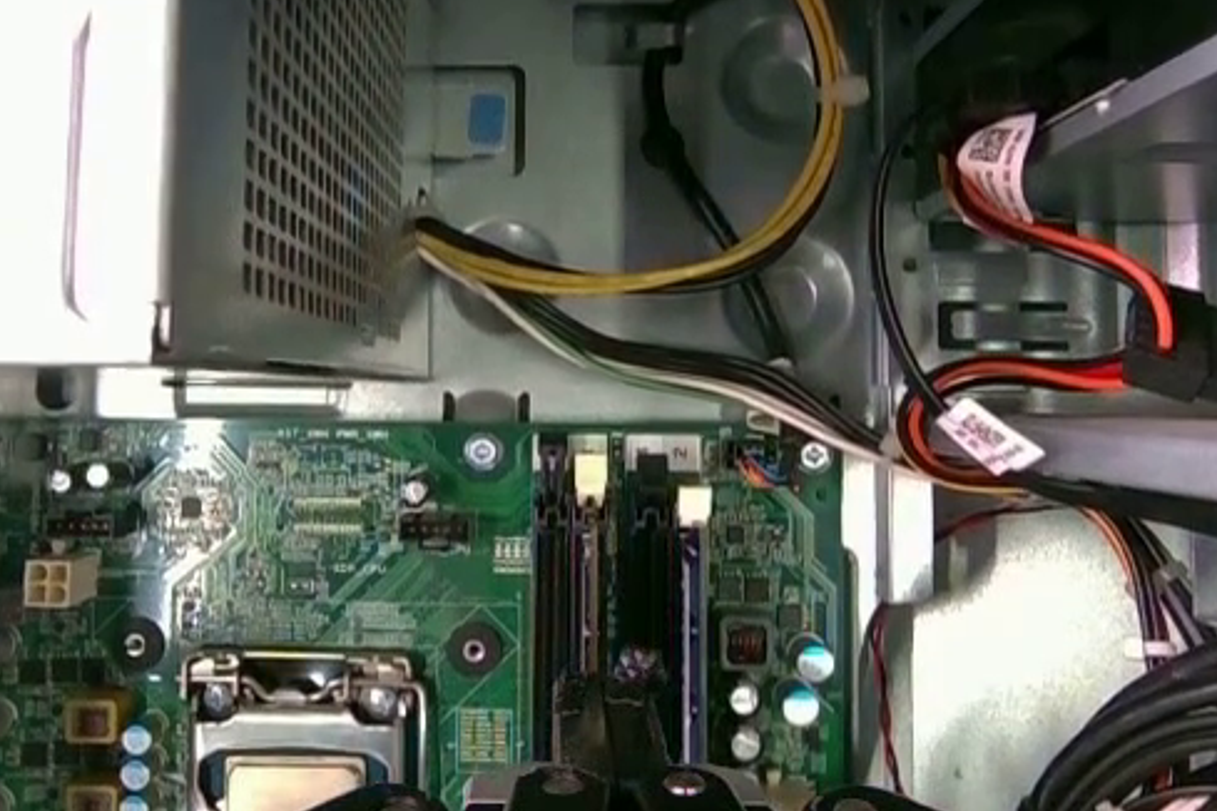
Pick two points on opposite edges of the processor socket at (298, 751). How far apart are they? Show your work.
Real span ≈ 5.0 cm
Endpoints: (192, 755), (426, 748)
Span in the image = √((426 - 192)² + (755 - 748)²) = 234 px
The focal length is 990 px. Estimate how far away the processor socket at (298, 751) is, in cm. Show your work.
Depth = focal length · real span / span in the image = 990 · 5.0 / 234 = 21.2 cm
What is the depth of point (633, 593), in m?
0.210
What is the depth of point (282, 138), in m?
0.113
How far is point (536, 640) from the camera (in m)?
0.215
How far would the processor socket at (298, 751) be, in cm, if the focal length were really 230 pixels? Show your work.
Depth = focal length · real span / span in the image = 230 · 5.0 / 234 = 4.9 cm
